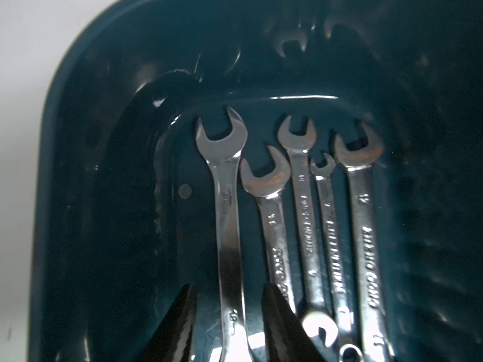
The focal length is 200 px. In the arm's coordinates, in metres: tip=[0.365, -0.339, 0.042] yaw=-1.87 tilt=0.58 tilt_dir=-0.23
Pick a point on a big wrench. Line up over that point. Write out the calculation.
Big wrench: pixel (357, 161)
Going straight down, the gripper lands at: (232, 274)
Gap right in the image ~ 0.073 m
Gap up in the image ~ 0.060 m
Image right, in the arm's axes = (cos(yaw), sin(yaw)) = (cos(-1.87), sin(-1.87)) = (-0.295, -0.956)
Image up, in the arm's axes = (-sin(yaw), cos(yaw)) = (0.956, -0.295)
Move = gap right * image right + gap up * image up = 0.073 * (-0.295, -0.956) + 0.060 * (0.956, -0.295) = (0.036, -0.087) m
Goal = tip + move = (0.365, -0.339) + (0.036, -0.087) = (0.401, -0.426) m
Length of the move = sqrt(0.036**2 + (-0.087)**2) = 0.094 m
Lined up before moving (within 0.02 m)? 0.094 >= 0.02, so no
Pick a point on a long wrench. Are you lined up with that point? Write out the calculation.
Long wrench: pixel (349, 350)
Going straight down, the gripper lands at: (232, 274)
Gap right in the image ~ 0.064 m
Gap up in the image ~ -0.038 m
Image right, in the arm's axes = (cos(yaw), sin(yaw)) = (cos(-1.87), sin(-1.87)) = (-0.295, -0.956)
Image up, in the arm's axes = (-sin(yaw), cos(yaw)) = (0.956, -0.295)
Move = gap right * image right + gap up * image up = 0.064 * (-0.295, -0.956) + (-0.038) * (0.956, -0.295) = (-0.055, -0.050) m
Goal = tip + move = (0.365, -0.339) + (-0.055, -0.050) = (0.310, -0.389) m
Length of the move = sqrt((-0.055)**2 + (-0.050)**2) = 0.074 m
Lined up (within 0.02 m)? 0.074 >= 0.02, so no
